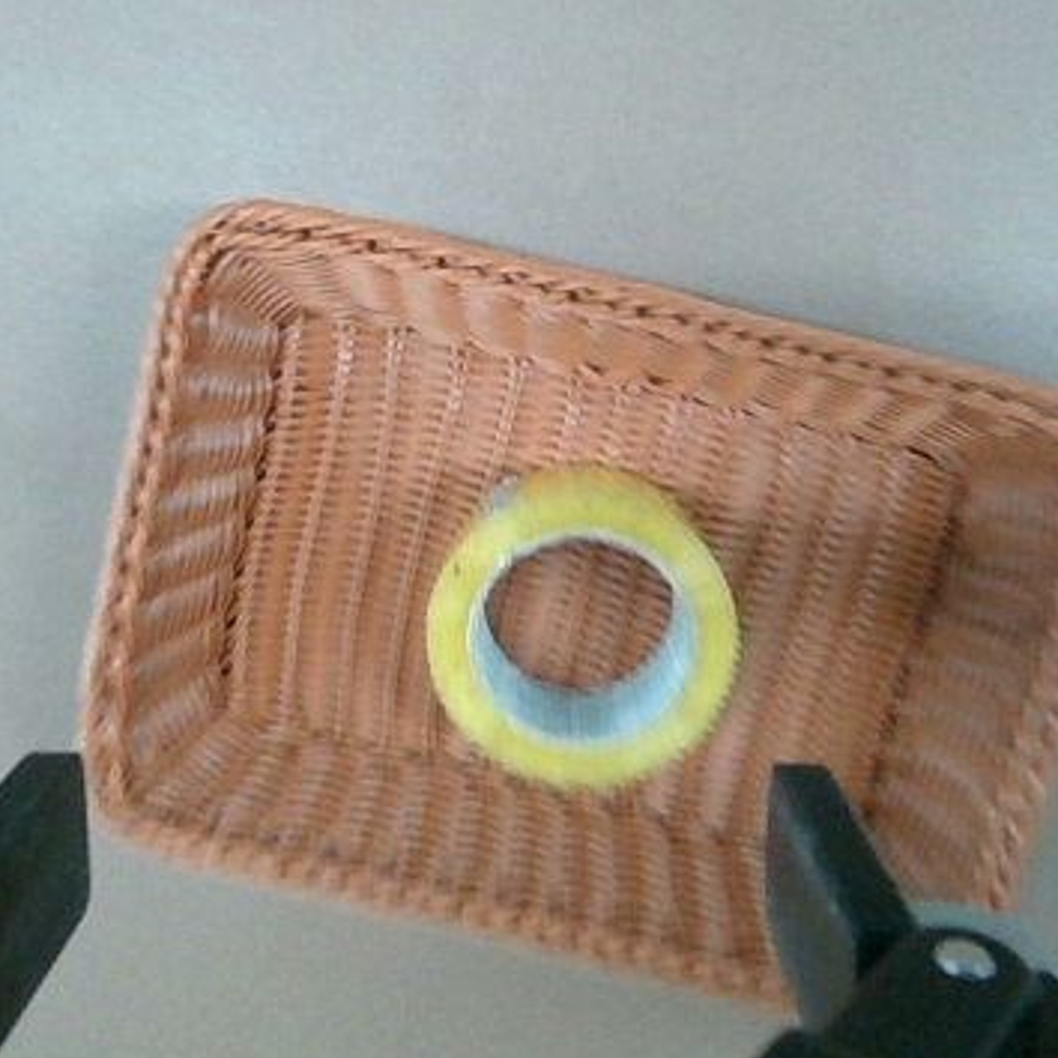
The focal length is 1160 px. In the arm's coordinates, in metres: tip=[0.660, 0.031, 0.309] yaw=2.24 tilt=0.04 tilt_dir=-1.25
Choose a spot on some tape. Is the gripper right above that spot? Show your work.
Tape: at (584, 620)
Where the gripper would land: (500, 504)
Offset right in the image ≈ 0.031 m
Offset up in the image ≈ -0.055 m
Image right, in the arm's axes = (cos(yaw), sin(yaw)) = (cos(2.24), sin(2.24)) = (-0.620, 0.784)
Image up, in the arm's axes = (-sin(yaw), cos(yaw)) = (-0.784, -0.620)
Move = offset right × image right + offset up × image up = 0.031 × (-0.620, 0.784) + (-0.055) × (-0.784, -0.620) = (0.024, 0.058) m
Target = tip + move = (0.660, 0.031) + (0.024, 0.058) = (0.684, 0.089) m
Length of the move = √(0.024² + 0.058²) = 0.063 m
Lined up (within 0.02 m)? 0.063 ≥ 0.02, so no
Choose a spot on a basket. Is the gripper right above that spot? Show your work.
Basket: at (614, 294)
Where the gripper would land: (500, 504)
Offset right in the image ≈ 0.041 m
Offset up in the image ≈ 0.076 m
Image right, in the arm's axes = (cos(yaw), sin(yaw)) = (cos(2.24), sin(2.24)) = (-0.620, 0.784)
Image up, in the arm's axes = (-sin(yaw), cos(yaw)) = (-0.784, -0.620)
Move = offset right × image right + offset up × image up = 0.041 × (-0.620, 0.784) + 0.076 × (-0.784, -0.620) = (-0.085, -0.015) m
Target = tip + move = (0.660, 0.031) + (-0.085, -0.015) = (0.575, 0.016) m
Length of the move = √((-0.085)² + (-0.015)²) = 0.086 m
Lined up (within 0.02 m)? 0.086 ≥ 0.02, so no
